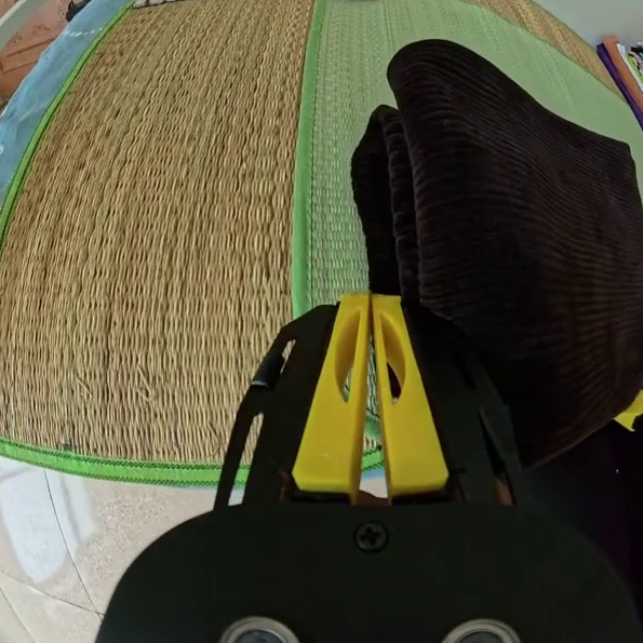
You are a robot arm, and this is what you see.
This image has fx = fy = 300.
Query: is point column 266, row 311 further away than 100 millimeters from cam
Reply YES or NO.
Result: YES
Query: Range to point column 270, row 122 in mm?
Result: 289 millimeters
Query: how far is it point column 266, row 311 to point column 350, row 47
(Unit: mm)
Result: 395 millimeters
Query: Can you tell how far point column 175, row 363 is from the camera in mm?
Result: 244 millimeters
